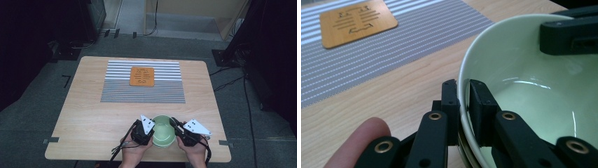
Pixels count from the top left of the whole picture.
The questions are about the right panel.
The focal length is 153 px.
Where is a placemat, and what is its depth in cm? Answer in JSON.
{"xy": [388, 52], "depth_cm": 25.9}
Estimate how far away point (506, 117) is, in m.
0.07
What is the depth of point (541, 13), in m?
0.33
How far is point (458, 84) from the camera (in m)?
0.09
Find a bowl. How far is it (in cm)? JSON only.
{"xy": [538, 97], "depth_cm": 16.5}
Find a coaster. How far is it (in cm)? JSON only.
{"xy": [356, 22], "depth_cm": 31.2}
